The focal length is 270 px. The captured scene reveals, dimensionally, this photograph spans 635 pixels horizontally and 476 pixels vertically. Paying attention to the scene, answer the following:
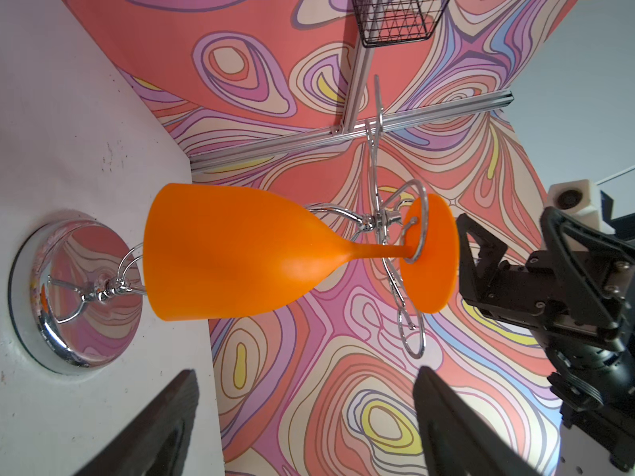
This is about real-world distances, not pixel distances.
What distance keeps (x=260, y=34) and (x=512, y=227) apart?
74.2 cm

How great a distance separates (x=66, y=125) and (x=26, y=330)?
0.22m

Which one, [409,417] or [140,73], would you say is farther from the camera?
[409,417]

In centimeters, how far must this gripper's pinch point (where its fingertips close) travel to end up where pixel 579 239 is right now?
22.7

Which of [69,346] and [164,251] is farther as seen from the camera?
[69,346]

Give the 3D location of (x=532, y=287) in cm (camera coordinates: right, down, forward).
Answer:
(19.1, 4.1, 25.1)

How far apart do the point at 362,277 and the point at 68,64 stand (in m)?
0.64

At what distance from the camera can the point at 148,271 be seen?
13.0 centimetres

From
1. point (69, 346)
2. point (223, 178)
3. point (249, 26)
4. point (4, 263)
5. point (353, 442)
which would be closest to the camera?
point (4, 263)

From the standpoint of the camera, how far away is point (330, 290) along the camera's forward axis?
0.68 m

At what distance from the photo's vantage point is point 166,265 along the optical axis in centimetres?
13.2

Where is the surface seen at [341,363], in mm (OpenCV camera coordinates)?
(54, 280, 643)

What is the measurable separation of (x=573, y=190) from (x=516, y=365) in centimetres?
55.1

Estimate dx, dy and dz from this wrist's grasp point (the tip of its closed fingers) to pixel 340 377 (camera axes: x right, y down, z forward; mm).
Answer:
(59, 257, 542)

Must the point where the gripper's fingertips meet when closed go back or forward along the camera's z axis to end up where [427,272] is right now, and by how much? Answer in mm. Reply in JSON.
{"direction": "forward", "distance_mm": 77}

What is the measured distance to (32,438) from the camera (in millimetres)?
196

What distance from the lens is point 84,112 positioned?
321 mm

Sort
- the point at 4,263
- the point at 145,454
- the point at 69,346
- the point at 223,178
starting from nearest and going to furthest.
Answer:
the point at 145,454 → the point at 4,263 → the point at 69,346 → the point at 223,178

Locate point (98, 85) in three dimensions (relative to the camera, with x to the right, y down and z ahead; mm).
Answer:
(-314, -205, 359)

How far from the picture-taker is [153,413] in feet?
0.23

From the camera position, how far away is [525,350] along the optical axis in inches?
26.27

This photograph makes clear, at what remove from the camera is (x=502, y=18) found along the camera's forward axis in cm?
59.5

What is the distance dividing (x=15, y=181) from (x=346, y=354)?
2.053ft

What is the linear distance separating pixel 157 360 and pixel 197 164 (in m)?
0.52

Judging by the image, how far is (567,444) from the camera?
0.31 meters

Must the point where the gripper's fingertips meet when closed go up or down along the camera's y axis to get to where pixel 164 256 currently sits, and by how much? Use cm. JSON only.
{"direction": "up", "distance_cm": 4.1}
